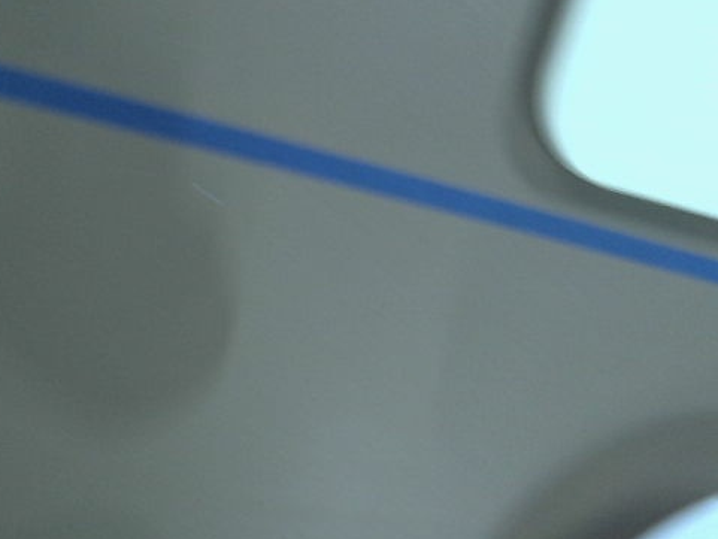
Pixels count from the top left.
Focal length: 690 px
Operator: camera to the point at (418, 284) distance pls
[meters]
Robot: 0.26
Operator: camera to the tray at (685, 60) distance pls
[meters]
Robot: 0.27
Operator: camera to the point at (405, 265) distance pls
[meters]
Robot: 0.25
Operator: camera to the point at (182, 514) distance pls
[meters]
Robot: 0.24
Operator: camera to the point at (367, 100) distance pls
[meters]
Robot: 0.24
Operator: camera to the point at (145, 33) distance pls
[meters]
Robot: 0.21
